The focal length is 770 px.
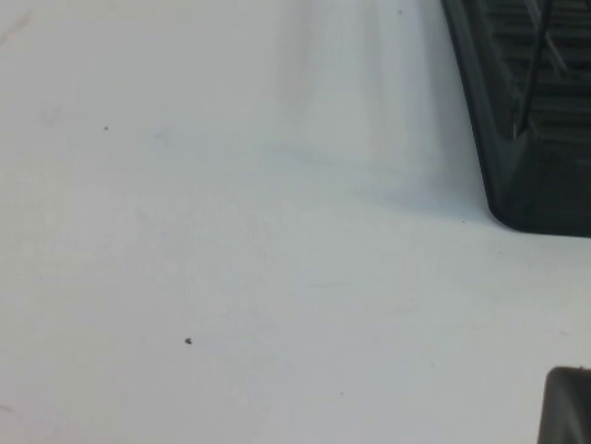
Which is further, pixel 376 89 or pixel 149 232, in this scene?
pixel 376 89

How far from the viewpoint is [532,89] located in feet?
1.163

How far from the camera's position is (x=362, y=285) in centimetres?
33.8

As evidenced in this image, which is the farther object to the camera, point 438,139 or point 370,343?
point 438,139

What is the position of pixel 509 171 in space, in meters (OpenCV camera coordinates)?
(0.101, -0.024, 0.362)

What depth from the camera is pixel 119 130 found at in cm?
43.2

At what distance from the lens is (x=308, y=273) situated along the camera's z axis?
344 millimetres

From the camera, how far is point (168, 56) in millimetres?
495

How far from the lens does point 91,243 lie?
36.3 cm

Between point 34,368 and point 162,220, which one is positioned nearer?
point 34,368

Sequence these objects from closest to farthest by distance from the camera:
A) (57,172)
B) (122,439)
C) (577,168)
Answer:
(122,439) < (577,168) < (57,172)

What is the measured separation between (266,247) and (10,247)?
11.8 cm

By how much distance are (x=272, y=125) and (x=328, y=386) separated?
0.604 ft

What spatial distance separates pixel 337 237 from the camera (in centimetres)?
36.3

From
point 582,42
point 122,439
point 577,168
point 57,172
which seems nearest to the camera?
point 122,439

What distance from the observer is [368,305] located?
1.079 feet

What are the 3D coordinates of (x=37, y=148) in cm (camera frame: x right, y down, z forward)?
(-13.7, -3.9, 42.1)

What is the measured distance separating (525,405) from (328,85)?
0.810ft

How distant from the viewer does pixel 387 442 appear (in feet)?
0.908

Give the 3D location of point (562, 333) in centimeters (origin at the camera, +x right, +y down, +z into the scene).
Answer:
(11.0, 4.6, 31.5)

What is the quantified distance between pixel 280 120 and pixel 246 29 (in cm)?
11.0

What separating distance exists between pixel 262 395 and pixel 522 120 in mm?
173

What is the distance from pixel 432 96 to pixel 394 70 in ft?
0.122
